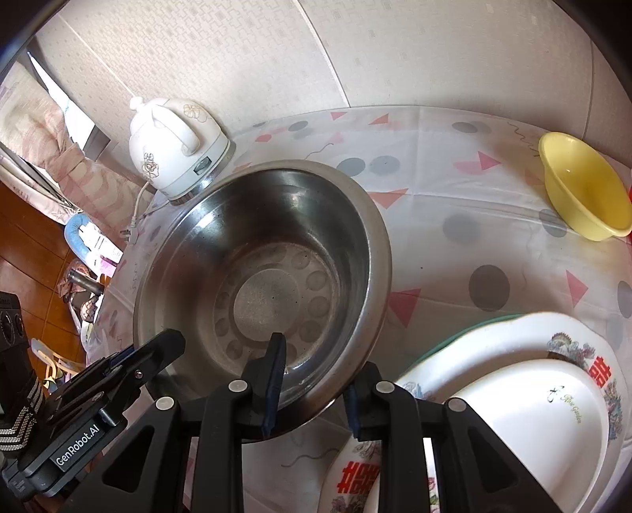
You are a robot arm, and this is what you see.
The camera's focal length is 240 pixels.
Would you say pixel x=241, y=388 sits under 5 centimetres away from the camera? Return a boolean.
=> False
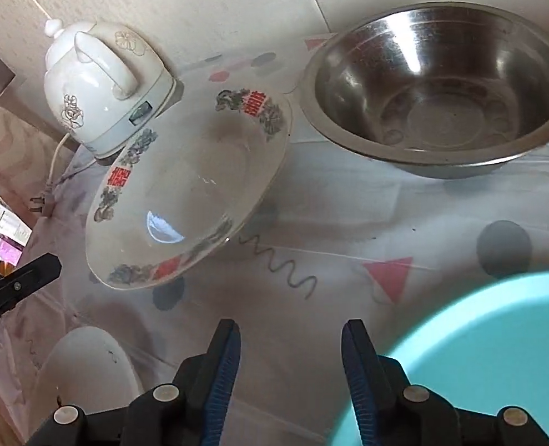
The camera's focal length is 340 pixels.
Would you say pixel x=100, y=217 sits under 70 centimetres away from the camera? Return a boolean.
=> True
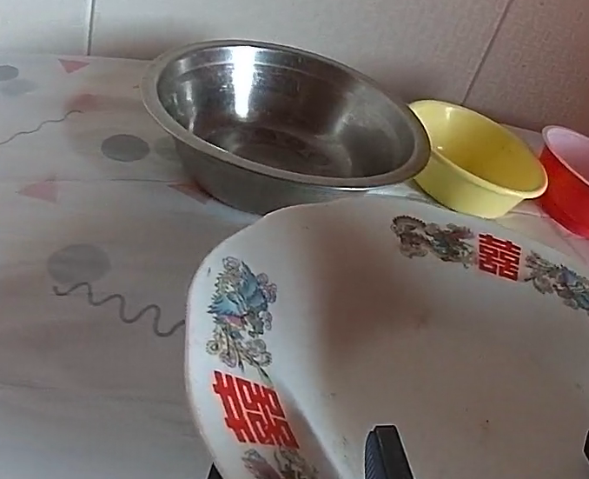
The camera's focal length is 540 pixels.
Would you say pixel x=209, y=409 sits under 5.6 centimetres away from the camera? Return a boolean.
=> False
